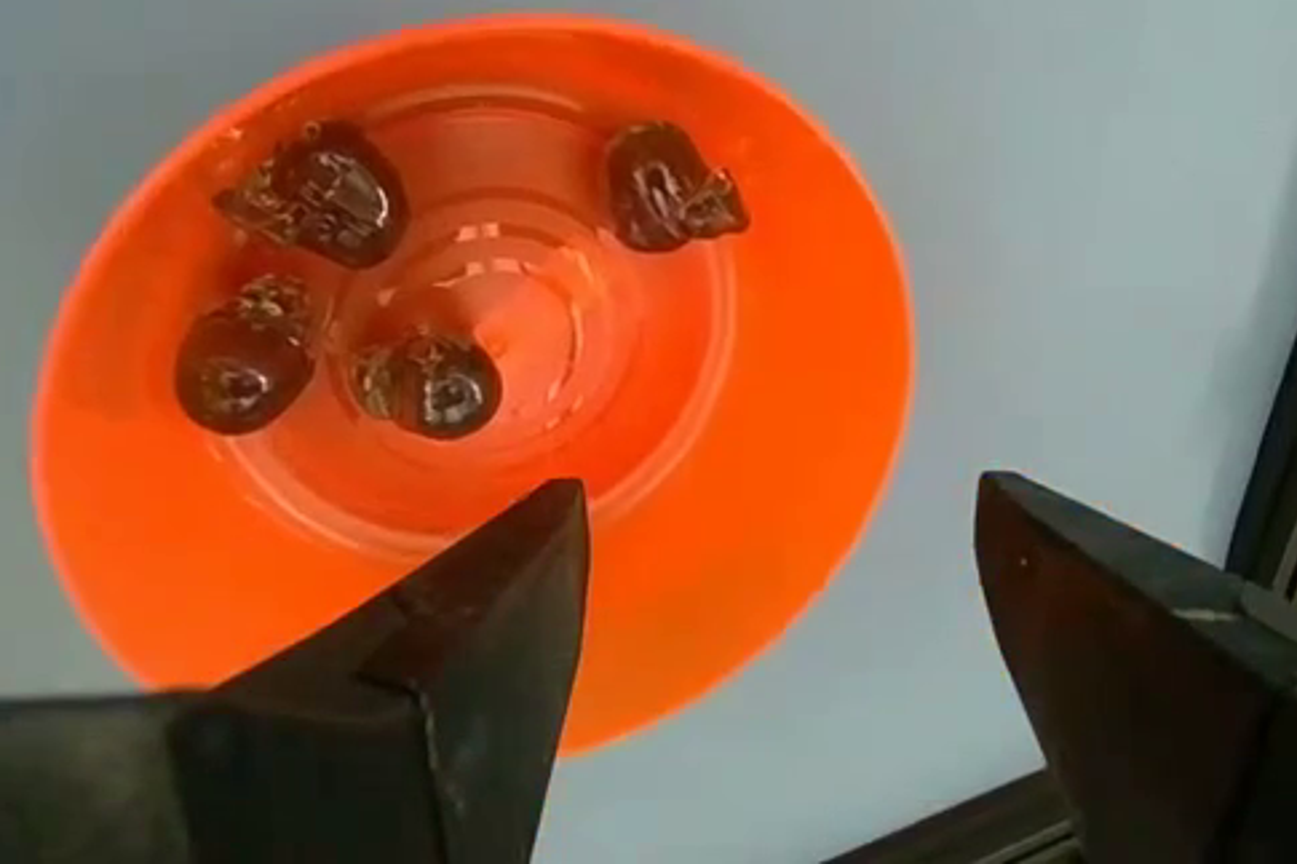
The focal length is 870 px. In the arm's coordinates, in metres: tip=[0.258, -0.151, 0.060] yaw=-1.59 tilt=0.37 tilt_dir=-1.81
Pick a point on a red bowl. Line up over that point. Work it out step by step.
Red bowl: pixel (546, 378)
Where the gripper would land: (634, 341)
Error right in the image ≈ -0.017 m
Error up in the image ≈ -0.005 m
Image right, in the arm's axes = (cos(yaw), sin(yaw)) = (cos(-1.59), sin(-1.59)) = (-0.019, -1.000)
Image up, in the arm's axes = (-sin(yaw), cos(yaw)) = (1.000, -0.019)
Move = error right × image right + error up × image up = -0.017 × (-0.019, -1.000) + (-0.005) × (1.000, -0.019) = (-0.005, 0.017) m
Goal = tip + move = (0.258, -0.151) + (-0.005, 0.017) = (0.253, -0.134) m
Length of the move = √((-0.005)² + 0.017²) = 0.018 m
Already lined up (within 0.02 m)? 0.018 < 0.02, so yes
